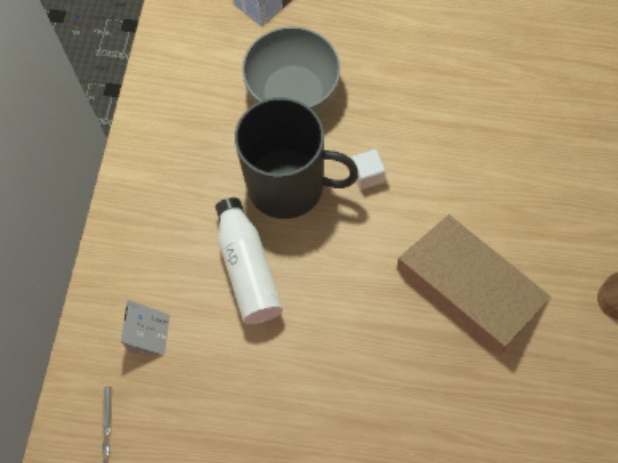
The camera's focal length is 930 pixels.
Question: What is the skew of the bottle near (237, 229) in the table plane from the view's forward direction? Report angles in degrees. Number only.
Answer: 13

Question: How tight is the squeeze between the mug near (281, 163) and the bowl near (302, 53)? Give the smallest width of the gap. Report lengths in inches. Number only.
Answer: 0.8

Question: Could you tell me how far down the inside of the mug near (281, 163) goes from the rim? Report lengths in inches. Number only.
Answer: 4.2

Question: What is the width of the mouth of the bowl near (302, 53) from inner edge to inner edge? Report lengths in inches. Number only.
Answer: 4.3

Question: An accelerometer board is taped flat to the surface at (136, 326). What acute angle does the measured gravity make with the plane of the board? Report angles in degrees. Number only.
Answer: 40

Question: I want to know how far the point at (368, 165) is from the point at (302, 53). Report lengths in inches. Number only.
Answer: 6.9

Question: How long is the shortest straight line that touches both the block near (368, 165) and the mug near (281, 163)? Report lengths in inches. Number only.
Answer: 0.5

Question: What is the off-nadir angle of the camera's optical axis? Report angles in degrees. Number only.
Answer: 23

